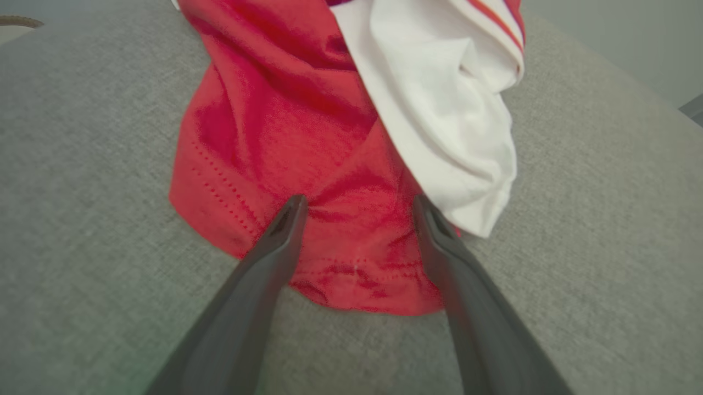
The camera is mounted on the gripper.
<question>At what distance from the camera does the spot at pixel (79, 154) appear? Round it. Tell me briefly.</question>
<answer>Estimated at 3 inches.</answer>
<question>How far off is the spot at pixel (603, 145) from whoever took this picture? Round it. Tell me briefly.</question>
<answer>Depth: 4 inches.</answer>
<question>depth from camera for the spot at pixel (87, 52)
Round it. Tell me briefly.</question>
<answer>3 inches from the camera.</answer>
